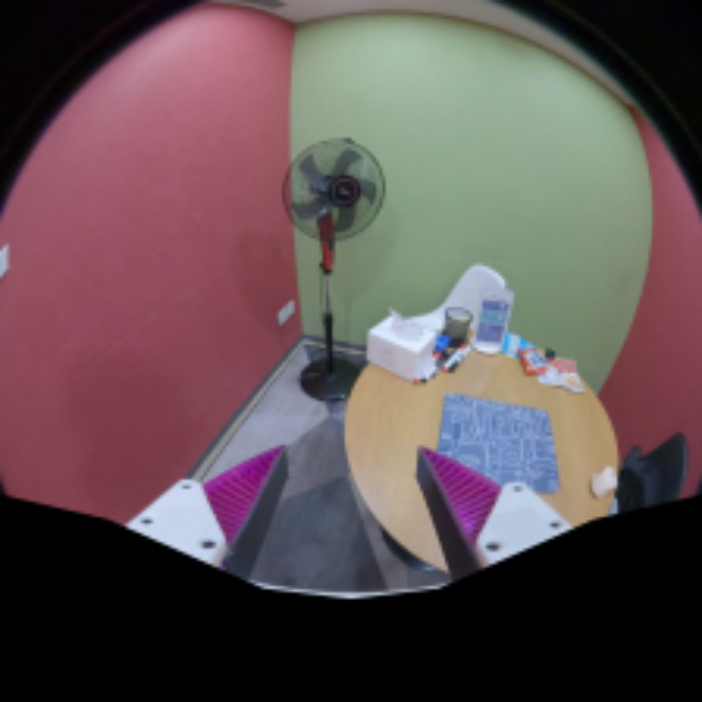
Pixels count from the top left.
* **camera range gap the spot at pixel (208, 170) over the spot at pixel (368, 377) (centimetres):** 13.3
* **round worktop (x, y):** (402, 440)
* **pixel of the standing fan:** (333, 195)
